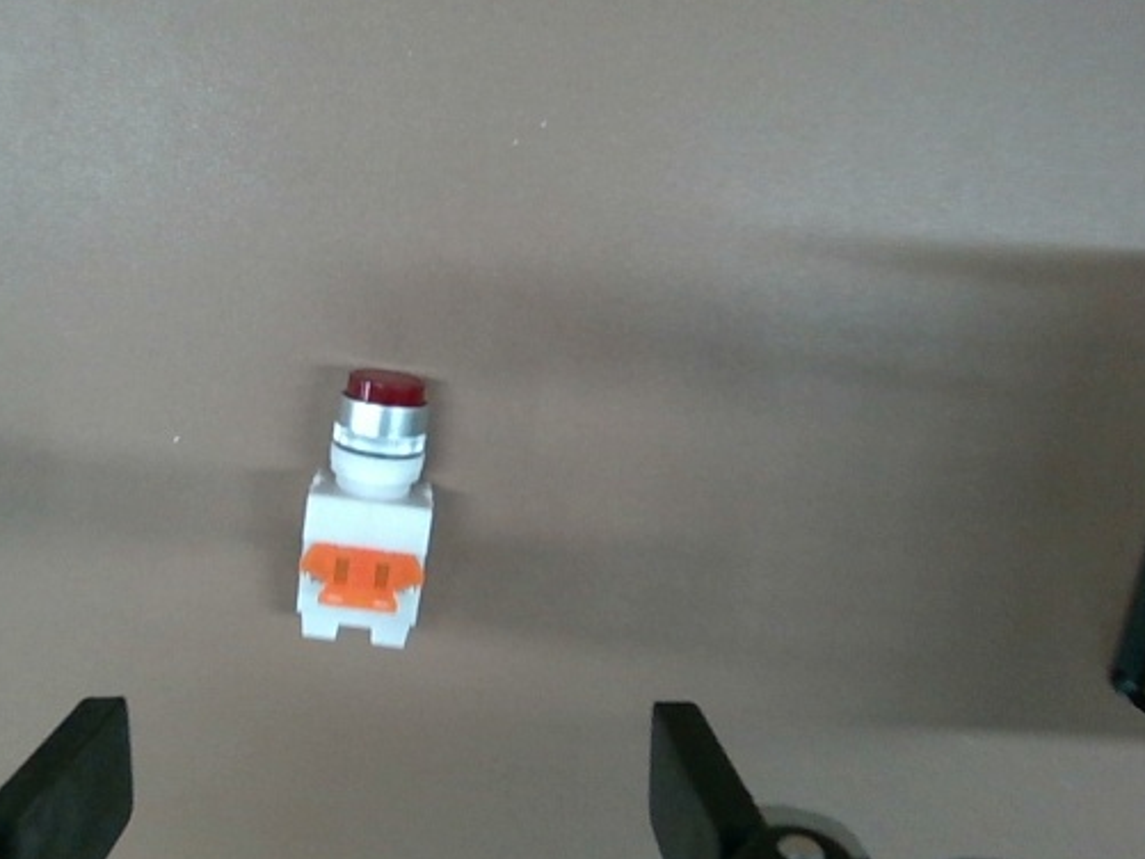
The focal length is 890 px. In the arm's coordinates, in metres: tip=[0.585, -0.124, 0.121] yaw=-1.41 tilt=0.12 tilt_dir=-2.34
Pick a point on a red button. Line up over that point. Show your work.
Red button: at (373, 526)
Where the gripper would land: (386, 566)
Error right in the image ≈ -0.003 m
Error up in the image ≈ 0.013 m
Image right, in the arm's axes = (cos(yaw), sin(yaw)) = (cos(-1.41), sin(-1.41)) = (0.160, -0.987)
Image up, in the arm's axes = (-sin(yaw), cos(yaw)) = (0.987, 0.160)
Move = error right × image right + error up × image up = -0.003 × (0.160, -0.987) + 0.013 × (0.987, 0.160) = (0.012, 0.005) m
Goal = tip + move = (0.585, -0.124) + (0.012, 0.005) = (0.597, -0.119) m
Length of the move = √(0.012² + 0.005²) = 0.013 m
Already lined up (within 0.02 m)? 0.013 < 0.02, so yes
